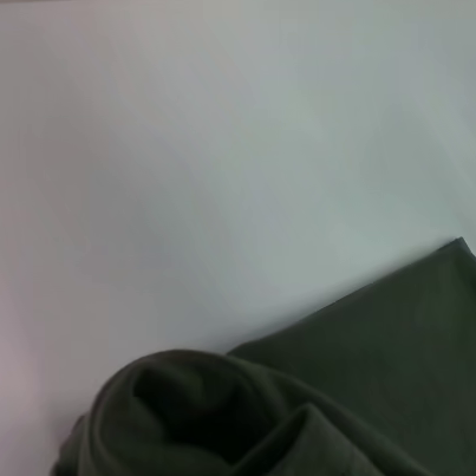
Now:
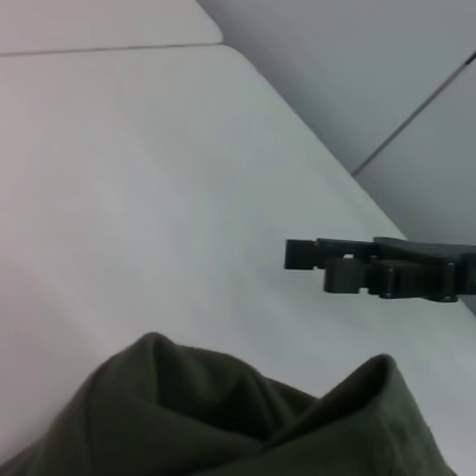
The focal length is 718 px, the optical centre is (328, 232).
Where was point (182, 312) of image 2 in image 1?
[472, 209]
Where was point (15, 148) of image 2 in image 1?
[358, 63]
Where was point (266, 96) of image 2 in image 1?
out of view
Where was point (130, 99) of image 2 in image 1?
[438, 28]
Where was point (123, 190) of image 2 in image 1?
[431, 105]
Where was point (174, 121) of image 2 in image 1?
[471, 49]
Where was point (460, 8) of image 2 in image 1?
out of view
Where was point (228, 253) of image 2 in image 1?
out of view
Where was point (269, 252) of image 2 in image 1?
out of view
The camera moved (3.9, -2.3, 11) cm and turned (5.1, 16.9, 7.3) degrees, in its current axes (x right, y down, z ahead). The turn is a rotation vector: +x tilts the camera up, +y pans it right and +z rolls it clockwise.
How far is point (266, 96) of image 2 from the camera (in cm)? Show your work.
In image 1: out of view, so can't triangulate
Estimated depth ≈ 77.4 cm
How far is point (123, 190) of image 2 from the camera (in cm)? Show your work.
In image 1: (431, 105)
Lens distortion: small
Corrected for the turn = (431, 105) rotated by (-5.1, -16.9, -7.3) degrees = (205, 172)
Parallax in x = 205 − 123 = 82 px
Pixels from centre = 205 − 328 = -123 px
Depth = (focal length × move right − pixels from centre × move ahead) / parallax = (718 × 3.9 − (-123) × 11) / 82 = (2800.2 − (-1353)) / 82 = 4153.2 / 82 = 50.6 cm
